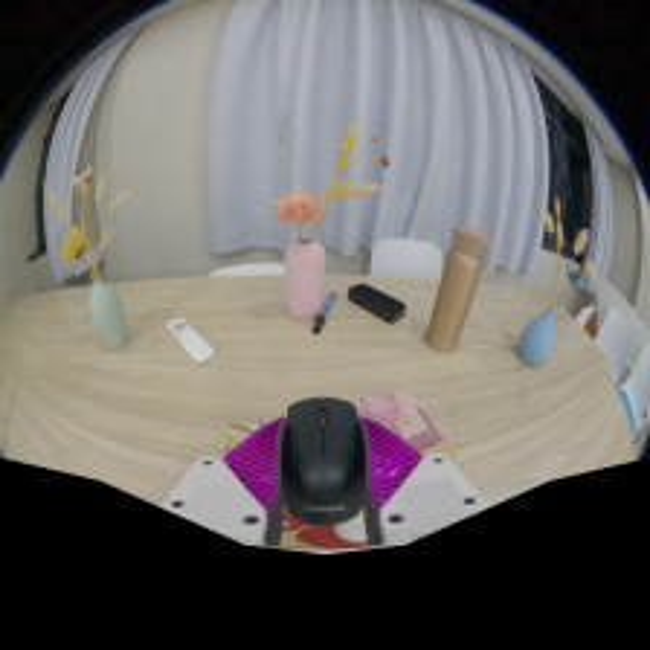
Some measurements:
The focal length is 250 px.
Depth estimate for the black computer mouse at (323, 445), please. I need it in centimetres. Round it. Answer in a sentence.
Along the camera's viewing axis, the black computer mouse at (323, 445) is 12 centimetres out.
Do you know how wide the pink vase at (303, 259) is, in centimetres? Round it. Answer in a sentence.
Width-wise, the pink vase at (303, 259) comes in at 6 centimetres.
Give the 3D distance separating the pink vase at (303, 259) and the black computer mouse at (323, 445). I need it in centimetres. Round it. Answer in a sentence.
The pink vase at (303, 259) and the black computer mouse at (323, 445) are 33 centimetres apart.
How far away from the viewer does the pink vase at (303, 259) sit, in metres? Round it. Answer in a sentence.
The distance from the camera to the pink vase at (303, 259) is 0.40 metres.
